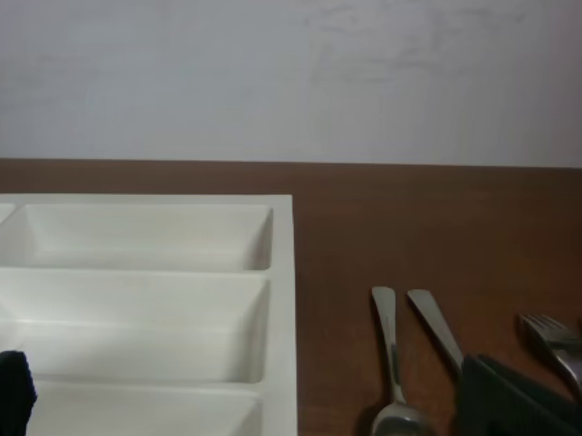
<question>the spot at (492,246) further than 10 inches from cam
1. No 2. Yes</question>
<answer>2. Yes</answer>
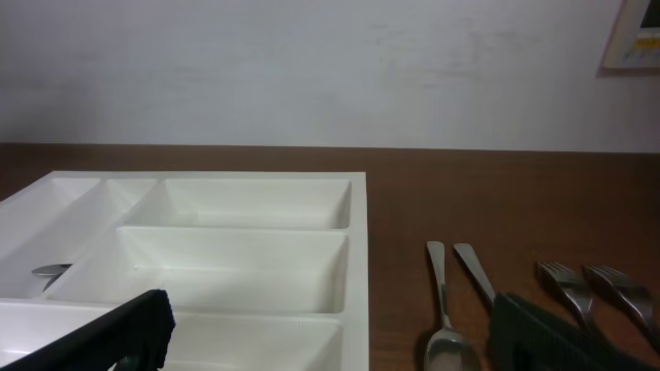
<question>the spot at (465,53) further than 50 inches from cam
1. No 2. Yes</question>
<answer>1. No</answer>
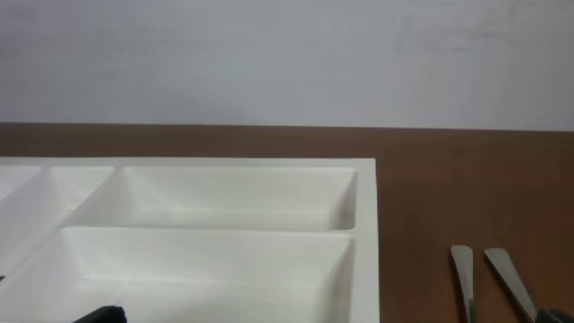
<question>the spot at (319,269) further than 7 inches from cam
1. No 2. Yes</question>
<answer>2. Yes</answer>
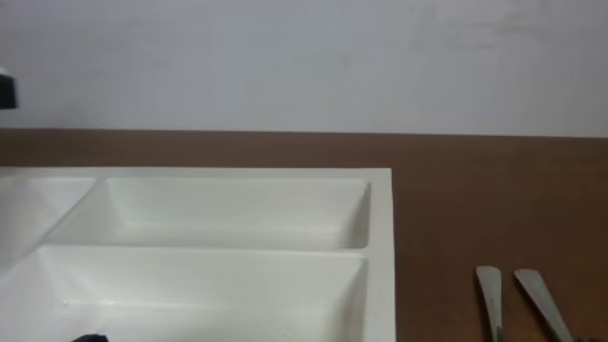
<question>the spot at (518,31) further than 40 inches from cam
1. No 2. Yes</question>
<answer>1. No</answer>
